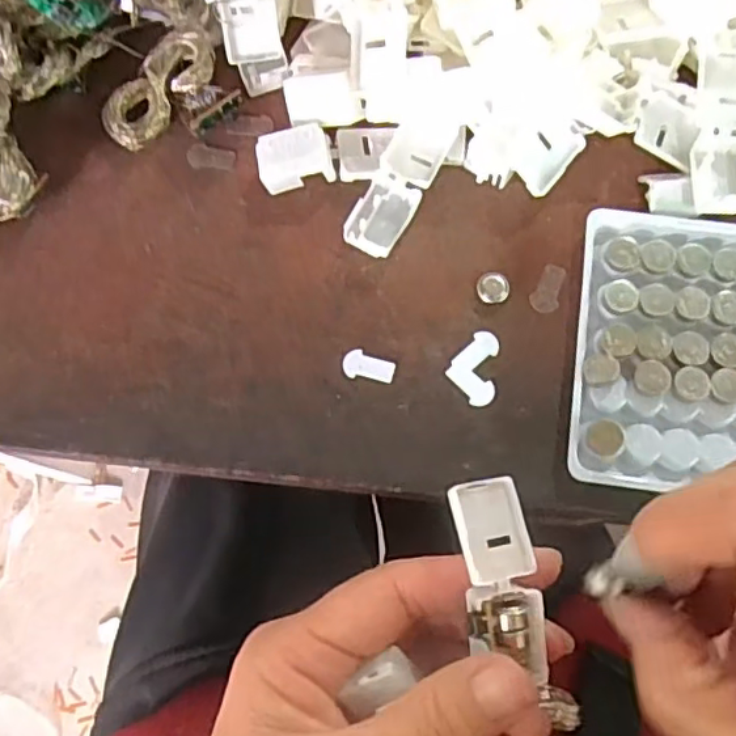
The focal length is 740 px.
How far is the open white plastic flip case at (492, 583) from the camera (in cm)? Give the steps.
Opposite edges: (507, 476), (538, 685)
Real size ≈ 5.8 cm
Size in pixels = √((538 − 507)² + (685 − 476)²) = 211 px
Distance from the camera = focal length × real size ÷ size in pixels = 740 × 5.8 ÷ 211 = 20.3 cm
